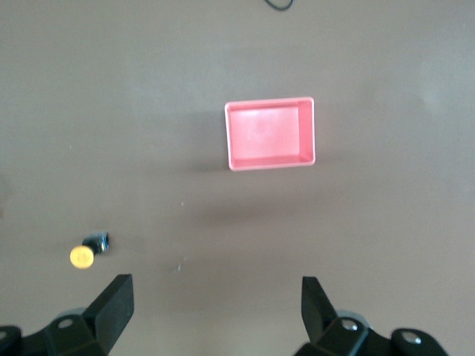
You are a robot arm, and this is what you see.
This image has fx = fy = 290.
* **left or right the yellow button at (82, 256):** left
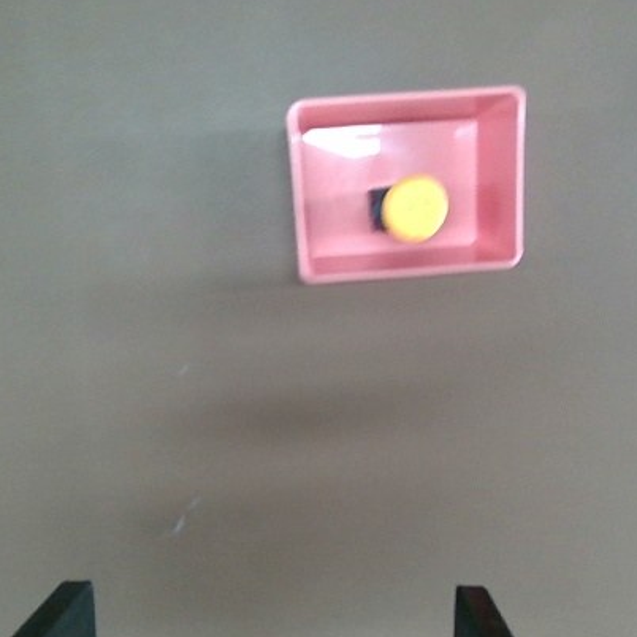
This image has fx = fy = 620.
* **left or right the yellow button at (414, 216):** right
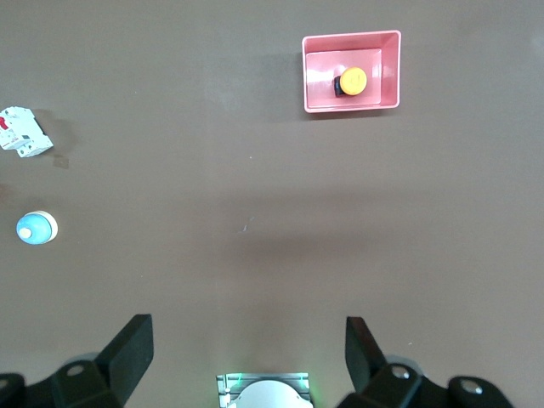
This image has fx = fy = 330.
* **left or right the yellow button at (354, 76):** right
